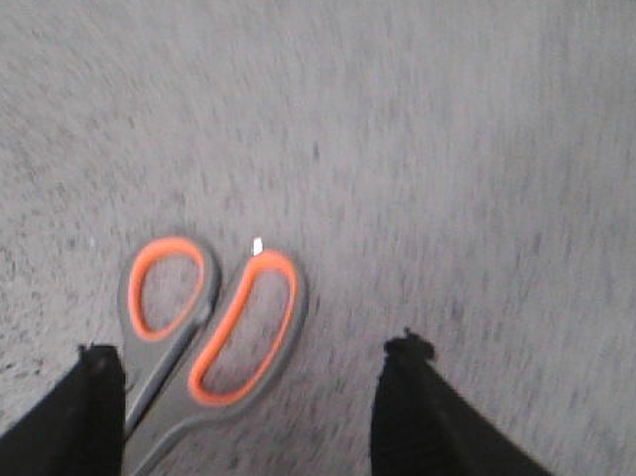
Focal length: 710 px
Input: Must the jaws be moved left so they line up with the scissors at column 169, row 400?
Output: Yes
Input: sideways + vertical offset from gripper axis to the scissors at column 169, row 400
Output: 28 mm left, then 92 mm down
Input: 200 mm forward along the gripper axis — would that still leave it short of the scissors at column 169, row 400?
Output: No
